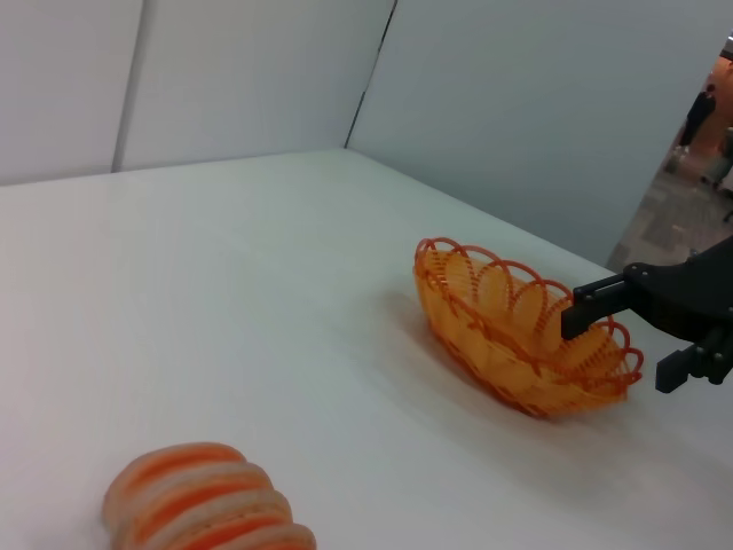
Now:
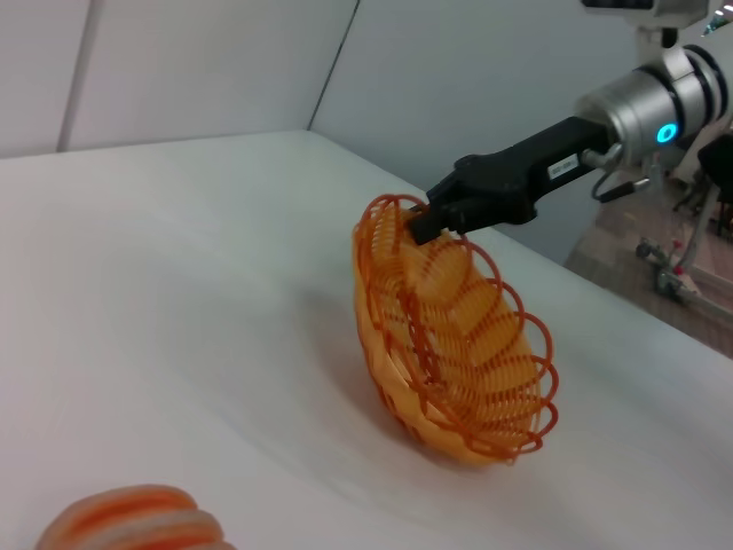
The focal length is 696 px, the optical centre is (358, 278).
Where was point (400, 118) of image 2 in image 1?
[433, 132]
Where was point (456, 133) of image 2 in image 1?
[488, 143]
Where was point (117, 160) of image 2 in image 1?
[166, 178]
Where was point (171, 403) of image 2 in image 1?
[221, 386]
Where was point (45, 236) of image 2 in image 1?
[104, 244]
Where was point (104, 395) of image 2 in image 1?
[161, 378]
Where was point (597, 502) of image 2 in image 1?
[634, 481]
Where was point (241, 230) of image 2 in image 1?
[282, 238]
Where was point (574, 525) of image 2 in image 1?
[611, 501]
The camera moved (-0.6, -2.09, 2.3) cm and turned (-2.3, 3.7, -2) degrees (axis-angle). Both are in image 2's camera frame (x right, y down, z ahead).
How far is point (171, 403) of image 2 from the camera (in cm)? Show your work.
Match in image 1: (221, 386)
Lens distortion: small
Corrected for the turn = (221, 386) rotated by (2.3, -3.7, 2) degrees = (171, 353)
Shift in y = 353 - 403 = -50 px
Pixels from centre = 353 - 278 = 75 px
Depth = (focal length × move down - pixels from centre × move ahead) / shift = (696 × (-2.09) - 75 × 2.3) / (-50) = (-1454.64 - 172.5) / (-50) = -1627.14 / (-50) = 32.5 cm
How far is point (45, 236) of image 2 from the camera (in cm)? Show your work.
Match in image 1: (104, 244)
Lens distortion: small
Corrected for the turn = (104, 244) rotated by (2.3, -3.7, 2) degrees = (53, 205)
Shift in y = 205 - 236 = -31 px
Pixels from centre = 205 - 278 = -73 px
Depth = (focal length × move down - pixels from centre × move ahead) / shift = (696 × (-2.09) - (-73) × 2.3) / (-31) = (-1454.64 - (-167.9)) / (-31) = -1286.74 / (-31) = 41.5 cm
